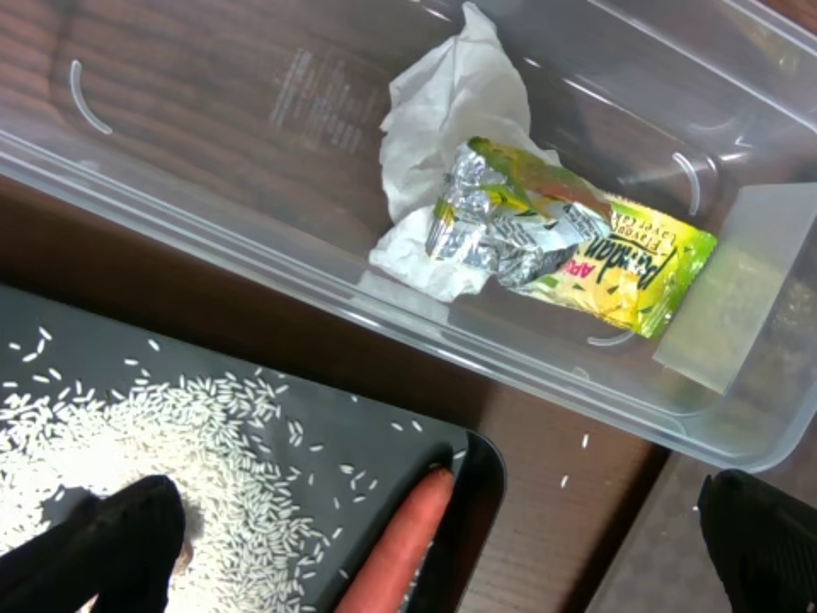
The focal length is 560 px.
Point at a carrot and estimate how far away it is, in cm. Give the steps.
Pixel: (380, 586)
Opposite edges: (383, 535), (420, 559)
Span in the image = sqrt((420 - 383)**2 + (559 - 535)**2) = 44 px
Actual span ~ 2.1 cm
Depth = focal length * actual span / span in the image = 560 * 2.1 / 44 = 26.7 cm
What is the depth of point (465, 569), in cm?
25.2
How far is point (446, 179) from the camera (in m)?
0.22
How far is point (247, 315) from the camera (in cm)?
25.7
